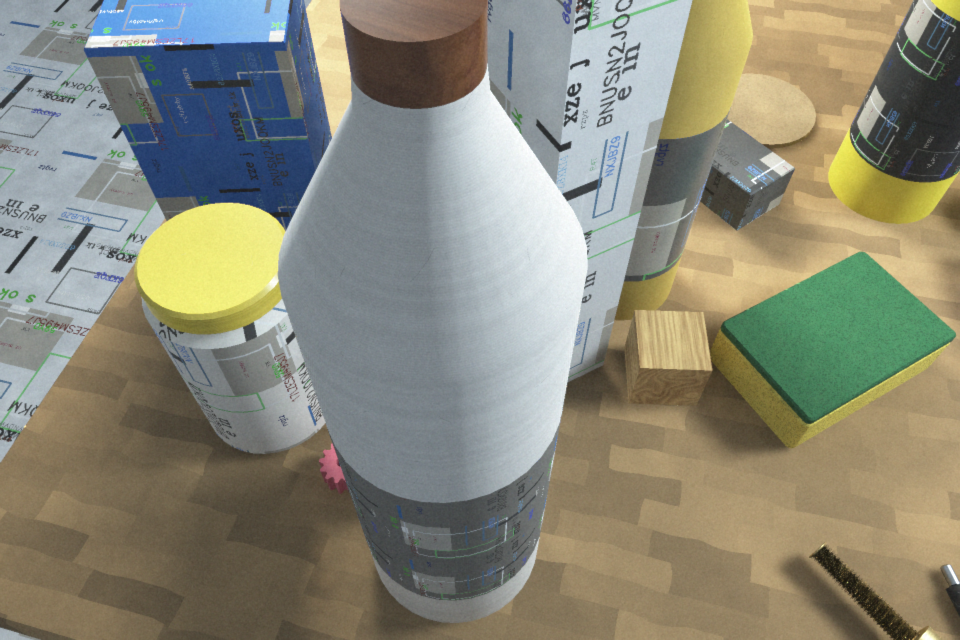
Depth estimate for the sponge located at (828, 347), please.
43.5 centimeters
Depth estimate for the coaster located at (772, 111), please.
60.2 centimeters
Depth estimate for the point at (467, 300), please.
18.5 centimeters
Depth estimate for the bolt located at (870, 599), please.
37.4 centimeters
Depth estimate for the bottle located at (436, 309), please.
18.4 centimeters
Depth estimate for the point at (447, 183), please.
17.1 centimeters
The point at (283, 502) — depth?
41.9 centimeters
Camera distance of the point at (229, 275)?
34.2 centimeters
